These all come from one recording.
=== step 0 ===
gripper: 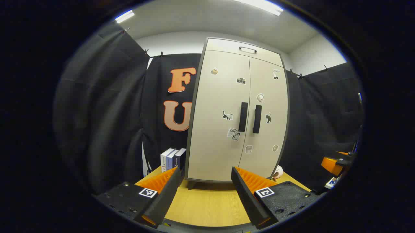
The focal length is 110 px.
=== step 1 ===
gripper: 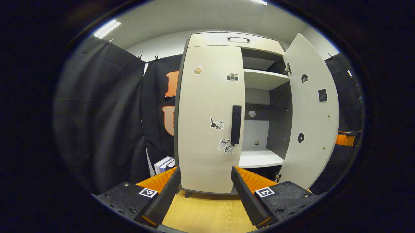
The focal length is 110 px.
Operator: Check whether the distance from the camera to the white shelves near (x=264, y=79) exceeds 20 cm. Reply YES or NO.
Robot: YES.
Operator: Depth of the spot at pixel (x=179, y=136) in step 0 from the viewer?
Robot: Around 98.2 cm.
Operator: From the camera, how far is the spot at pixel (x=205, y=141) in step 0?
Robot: Around 48.5 cm.
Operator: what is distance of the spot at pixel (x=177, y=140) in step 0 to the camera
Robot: Around 98.8 cm.
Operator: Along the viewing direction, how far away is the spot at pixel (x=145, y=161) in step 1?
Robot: Around 96.8 cm.
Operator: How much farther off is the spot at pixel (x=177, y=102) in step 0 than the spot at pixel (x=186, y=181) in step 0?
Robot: Around 37.0 cm.
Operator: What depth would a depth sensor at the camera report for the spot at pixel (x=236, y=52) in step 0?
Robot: Around 48.8 cm.
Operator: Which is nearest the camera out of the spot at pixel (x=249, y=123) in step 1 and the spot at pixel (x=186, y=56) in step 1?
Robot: The spot at pixel (x=186, y=56) in step 1.
